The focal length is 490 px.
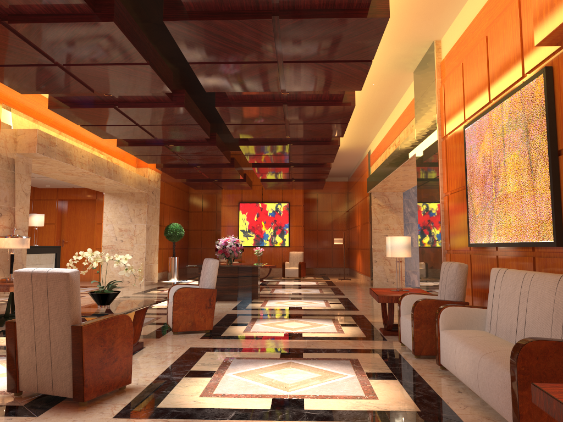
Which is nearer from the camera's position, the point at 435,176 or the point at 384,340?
the point at 384,340

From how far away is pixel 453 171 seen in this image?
256 inches

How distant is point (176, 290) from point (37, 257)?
291 inches

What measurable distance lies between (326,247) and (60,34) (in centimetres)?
1700

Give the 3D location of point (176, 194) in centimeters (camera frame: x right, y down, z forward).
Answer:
(-414, 13, 1917)

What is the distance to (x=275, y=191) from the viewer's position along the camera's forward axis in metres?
19.1

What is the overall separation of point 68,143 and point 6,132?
1.48 m

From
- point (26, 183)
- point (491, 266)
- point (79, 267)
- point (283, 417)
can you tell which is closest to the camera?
point (283, 417)

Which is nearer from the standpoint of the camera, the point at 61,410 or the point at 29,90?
the point at 61,410

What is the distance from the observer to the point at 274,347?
5.48 metres

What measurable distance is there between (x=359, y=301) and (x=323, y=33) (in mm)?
6660

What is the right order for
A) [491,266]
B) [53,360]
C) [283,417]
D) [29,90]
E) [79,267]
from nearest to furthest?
1. [283,417]
2. [53,360]
3. [491,266]
4. [29,90]
5. [79,267]

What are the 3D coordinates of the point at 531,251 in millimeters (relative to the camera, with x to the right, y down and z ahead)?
(2212, 529, 4303)

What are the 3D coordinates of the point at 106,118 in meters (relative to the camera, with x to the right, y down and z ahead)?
(-2.95, -1.23, 8.22)

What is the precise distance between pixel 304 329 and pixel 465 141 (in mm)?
3246

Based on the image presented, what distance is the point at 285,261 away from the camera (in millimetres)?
18791

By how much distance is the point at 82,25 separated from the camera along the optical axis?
4.78 m

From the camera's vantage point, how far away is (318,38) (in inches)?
199

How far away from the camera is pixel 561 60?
12.5ft

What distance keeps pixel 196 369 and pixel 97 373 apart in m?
1.16

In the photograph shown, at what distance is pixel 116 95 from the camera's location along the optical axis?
7.31 m

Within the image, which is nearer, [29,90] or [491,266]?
[491,266]

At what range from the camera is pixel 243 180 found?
637 inches
